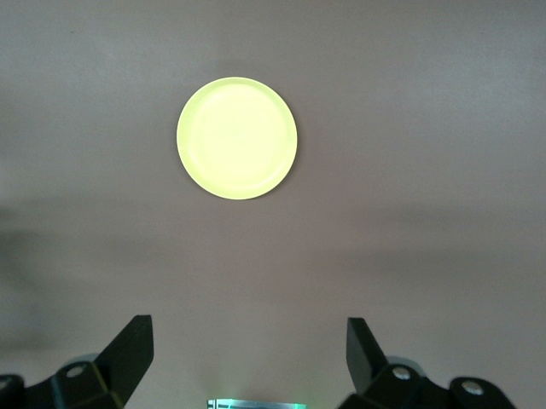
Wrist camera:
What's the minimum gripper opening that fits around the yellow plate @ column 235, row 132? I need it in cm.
The yellow plate @ column 235, row 132: about 18.2cm.
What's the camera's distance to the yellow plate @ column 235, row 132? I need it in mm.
I'd estimate 509mm.
